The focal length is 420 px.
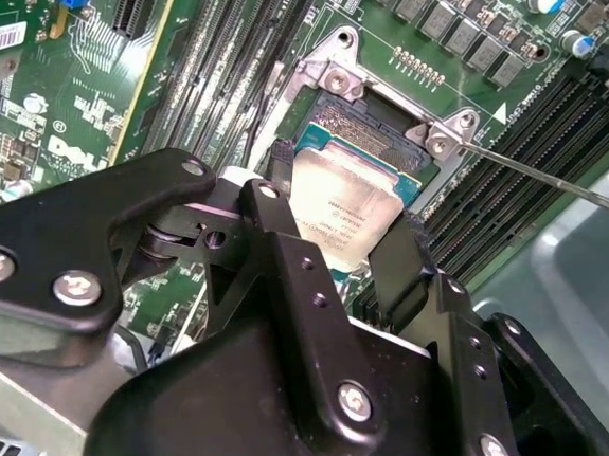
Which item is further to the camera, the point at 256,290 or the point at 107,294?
the point at 256,290

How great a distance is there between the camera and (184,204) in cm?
9.8

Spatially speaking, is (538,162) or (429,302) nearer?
(429,302)

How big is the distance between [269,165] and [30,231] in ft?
0.243

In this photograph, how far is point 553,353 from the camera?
156mm

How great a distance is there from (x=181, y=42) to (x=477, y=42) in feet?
0.332

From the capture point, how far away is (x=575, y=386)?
0.469ft

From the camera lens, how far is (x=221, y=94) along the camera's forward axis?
0.521ft

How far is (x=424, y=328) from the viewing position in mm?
107

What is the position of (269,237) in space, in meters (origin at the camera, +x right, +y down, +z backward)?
(-0.007, 0.002, -0.089)

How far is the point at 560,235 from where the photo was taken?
181 mm

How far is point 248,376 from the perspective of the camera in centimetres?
6.4

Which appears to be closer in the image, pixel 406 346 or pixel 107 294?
pixel 107 294

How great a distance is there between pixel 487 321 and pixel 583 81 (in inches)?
3.42

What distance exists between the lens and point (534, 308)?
0.571 feet

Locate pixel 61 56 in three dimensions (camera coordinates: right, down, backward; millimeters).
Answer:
(-91, -64, -156)

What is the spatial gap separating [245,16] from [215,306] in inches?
3.96

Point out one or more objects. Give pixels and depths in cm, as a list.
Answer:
- thin retention lever (548,181): 11.7 cm
- cpu (352,200): 14.6 cm
